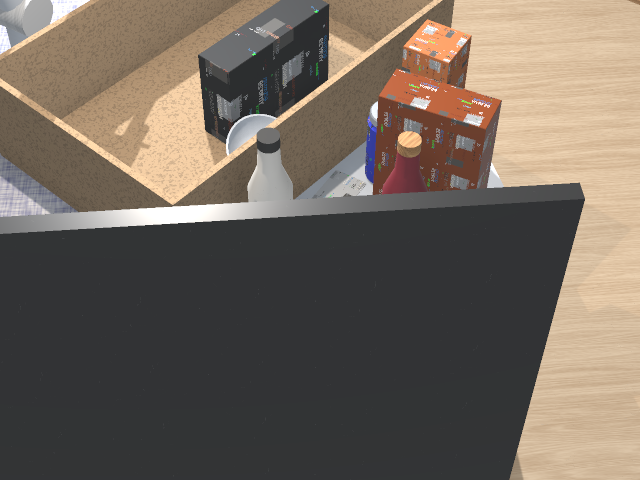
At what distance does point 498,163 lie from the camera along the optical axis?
280.7cm

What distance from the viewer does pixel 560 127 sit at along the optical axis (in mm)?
2896

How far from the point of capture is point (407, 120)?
145.1 centimetres

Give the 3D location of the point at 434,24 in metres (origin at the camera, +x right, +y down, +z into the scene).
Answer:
(0.165, -0.311, 1.603)

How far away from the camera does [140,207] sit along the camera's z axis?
1.468 meters

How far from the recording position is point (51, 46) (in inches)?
64.95

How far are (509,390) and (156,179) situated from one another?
2.263 feet

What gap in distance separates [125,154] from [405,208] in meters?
0.821

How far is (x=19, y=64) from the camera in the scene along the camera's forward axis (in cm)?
161.8

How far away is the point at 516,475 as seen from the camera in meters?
2.222

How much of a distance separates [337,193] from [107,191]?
13.56 inches

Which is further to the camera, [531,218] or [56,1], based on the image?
[56,1]

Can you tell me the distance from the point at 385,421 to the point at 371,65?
595 millimetres

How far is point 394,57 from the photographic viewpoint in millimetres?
1657

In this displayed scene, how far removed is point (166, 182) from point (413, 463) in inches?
23.64

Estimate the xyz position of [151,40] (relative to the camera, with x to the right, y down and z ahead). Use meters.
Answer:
(-0.277, -0.327, 1.820)

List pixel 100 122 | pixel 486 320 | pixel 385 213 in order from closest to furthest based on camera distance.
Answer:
1. pixel 385 213
2. pixel 486 320
3. pixel 100 122

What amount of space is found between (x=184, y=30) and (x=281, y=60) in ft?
0.889

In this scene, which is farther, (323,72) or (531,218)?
(323,72)

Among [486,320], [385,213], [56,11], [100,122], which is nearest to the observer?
[385,213]

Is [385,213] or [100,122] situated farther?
[100,122]

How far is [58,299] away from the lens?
1023 millimetres

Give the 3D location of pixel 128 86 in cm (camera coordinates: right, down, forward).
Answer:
(-31.1, -24.9, 180.1)
